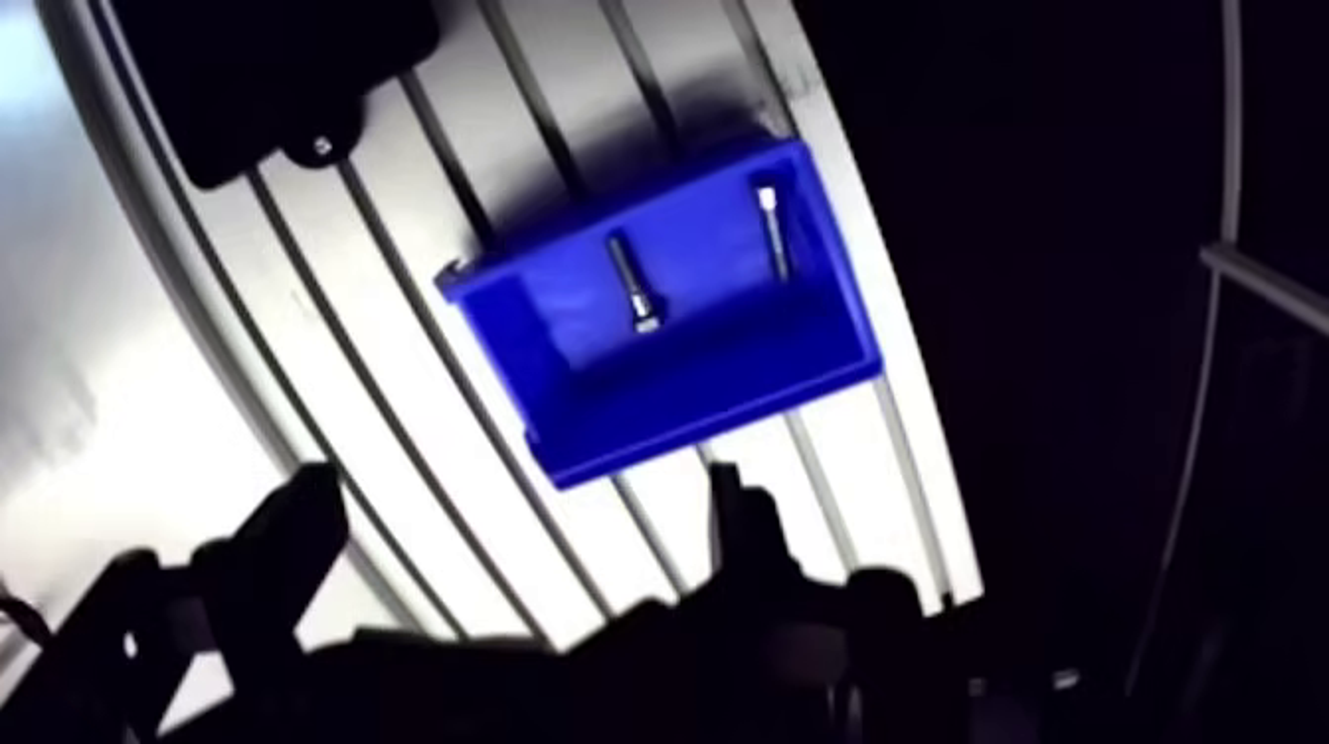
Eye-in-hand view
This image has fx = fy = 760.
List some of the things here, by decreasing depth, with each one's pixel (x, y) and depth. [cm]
1. blue plastic bin: [742, 256], 35.4 cm
2. metal bolt: [645, 317], 35.3 cm
3. metal bolt: [768, 198], 32.7 cm
4. black plastic part: [230, 84], 30.7 cm

